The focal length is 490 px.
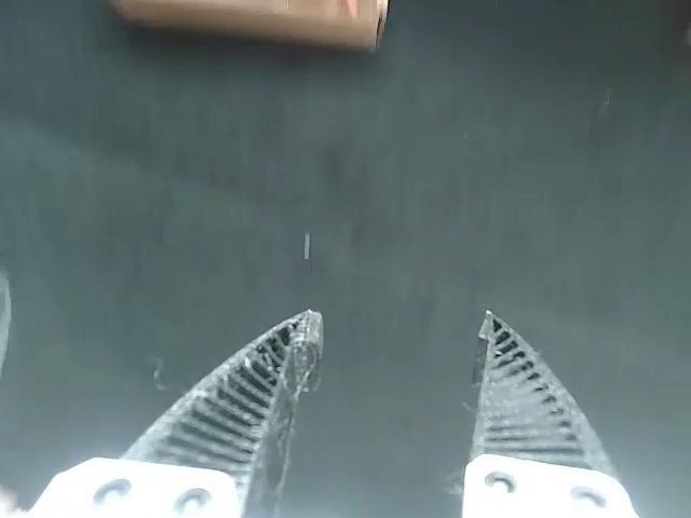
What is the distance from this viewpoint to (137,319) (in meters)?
0.301

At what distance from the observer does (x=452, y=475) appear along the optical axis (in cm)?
29.7

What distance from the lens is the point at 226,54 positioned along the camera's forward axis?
308 mm

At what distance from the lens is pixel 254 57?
1.011 ft

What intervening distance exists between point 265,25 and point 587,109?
0.203 metres

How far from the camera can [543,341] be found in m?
0.298

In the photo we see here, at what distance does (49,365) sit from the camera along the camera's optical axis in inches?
11.86

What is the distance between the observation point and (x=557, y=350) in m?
0.298

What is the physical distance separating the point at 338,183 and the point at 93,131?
0.156m

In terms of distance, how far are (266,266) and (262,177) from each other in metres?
0.055

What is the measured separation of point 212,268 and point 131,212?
0.200ft

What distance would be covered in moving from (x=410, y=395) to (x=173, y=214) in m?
0.183

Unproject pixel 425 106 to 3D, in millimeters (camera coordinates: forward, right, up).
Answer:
(304, 53, 92)

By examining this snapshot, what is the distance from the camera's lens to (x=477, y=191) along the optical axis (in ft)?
0.988

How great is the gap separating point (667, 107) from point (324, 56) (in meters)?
0.213

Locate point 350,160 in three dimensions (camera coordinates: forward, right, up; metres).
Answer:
(0.303, 0.006, 0.059)

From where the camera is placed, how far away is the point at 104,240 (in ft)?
0.994

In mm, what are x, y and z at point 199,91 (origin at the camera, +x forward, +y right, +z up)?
(307, -88, 102)
